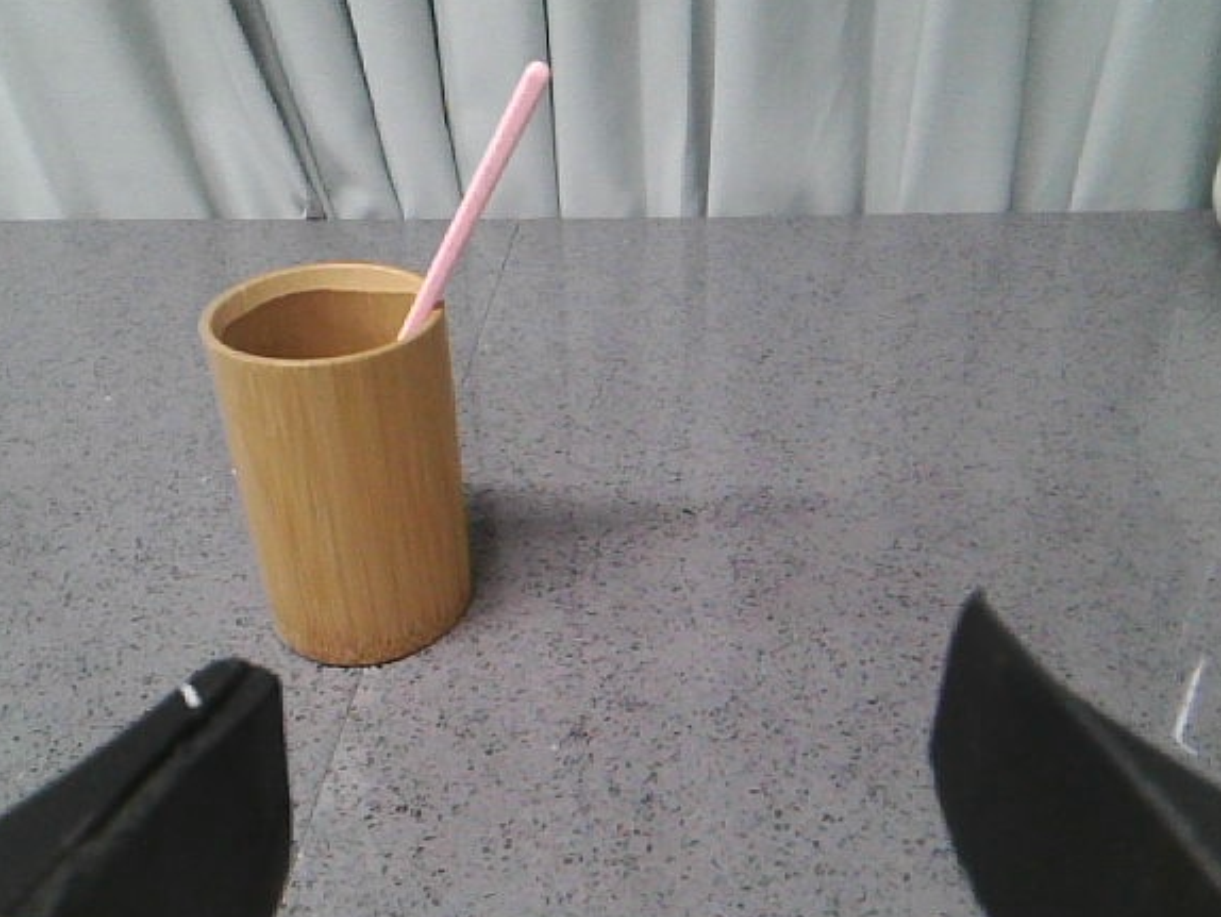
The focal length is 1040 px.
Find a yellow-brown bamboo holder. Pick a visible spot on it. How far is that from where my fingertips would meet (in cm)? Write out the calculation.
Where the fingertips would meet: pixel (609, 726), depth ≈ 11.7 cm
Yellow-brown bamboo holder: pixel (345, 467), depth ≈ 34.9 cm
Forward = object depth - fingertip depth = 34.9 - 11.7 = 23.2 cm
Right of the fingertips ≈ -8.2 cm
Down from the fingertips ≈ -2.3 cm
Distance = sqrt(forward^2 + right^2 + down^2) = sqrt(23.2^2 + (-8.2)^2 + (-2.3)^2) = 24.7 cm
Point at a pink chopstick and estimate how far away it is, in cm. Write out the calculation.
Pixel: (473, 203)
Edges: (409, 339), (542, 63)
Span in pixels = sqrt((542 - 409)^2 + (339 - 63)^2) = 306 px
Actual span ≈ 10.0 cm
Depth = focal length * actual span / span in pixels = 1040 * 10.0 / 306 = 34.0 cm
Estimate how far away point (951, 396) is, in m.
0.55
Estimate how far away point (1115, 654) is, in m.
0.39
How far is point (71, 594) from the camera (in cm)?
44.0
